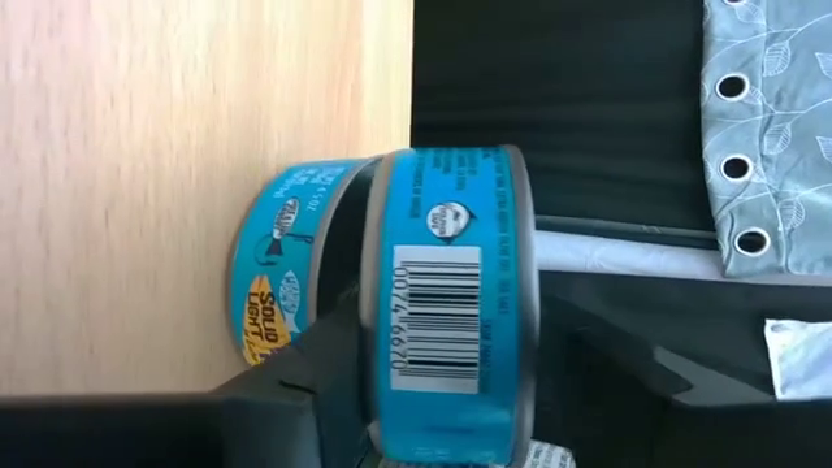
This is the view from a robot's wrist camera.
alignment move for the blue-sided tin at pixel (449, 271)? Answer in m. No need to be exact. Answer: 0.00 metres to the left; 0.02 metres up.
